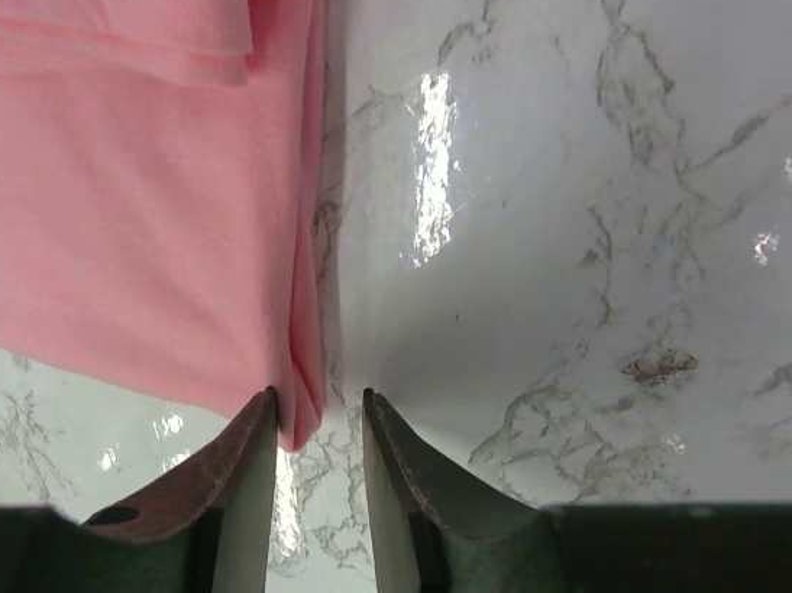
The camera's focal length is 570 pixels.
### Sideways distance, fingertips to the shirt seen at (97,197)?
left 64 millimeters

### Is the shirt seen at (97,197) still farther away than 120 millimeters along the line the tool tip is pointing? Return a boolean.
false

